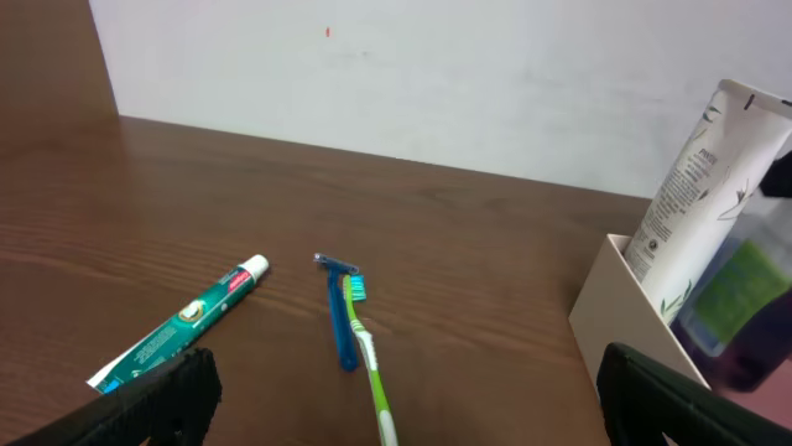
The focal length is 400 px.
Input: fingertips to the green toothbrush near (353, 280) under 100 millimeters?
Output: No.
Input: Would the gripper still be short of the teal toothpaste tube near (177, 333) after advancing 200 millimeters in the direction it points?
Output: No.
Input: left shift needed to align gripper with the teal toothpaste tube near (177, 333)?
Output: Yes.
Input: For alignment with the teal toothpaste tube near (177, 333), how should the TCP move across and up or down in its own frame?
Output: 157 millimeters to the left and 122 millimeters down.
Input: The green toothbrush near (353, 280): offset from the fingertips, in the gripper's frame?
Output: 40 millimeters to the left, 130 millimeters down and 228 millimeters forward.
